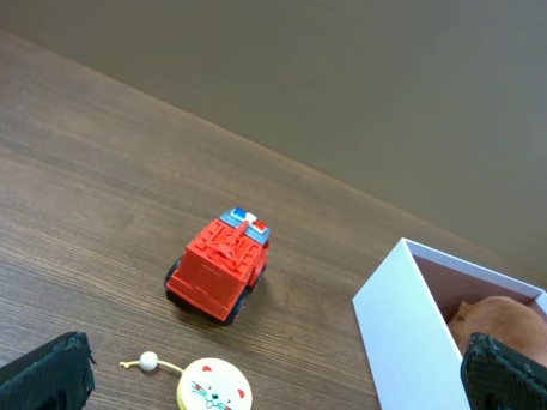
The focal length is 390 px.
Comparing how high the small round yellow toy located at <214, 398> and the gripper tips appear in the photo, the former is lower.
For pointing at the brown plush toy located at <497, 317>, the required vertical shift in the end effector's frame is down.
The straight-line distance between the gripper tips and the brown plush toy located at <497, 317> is 335 millimetres.
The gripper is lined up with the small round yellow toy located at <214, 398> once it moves 41 millimetres left and 146 millimetres down.
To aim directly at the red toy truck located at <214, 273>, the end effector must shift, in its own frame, down.
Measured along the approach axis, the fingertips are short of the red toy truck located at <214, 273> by 154 millimetres.
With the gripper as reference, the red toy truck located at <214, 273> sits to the left.
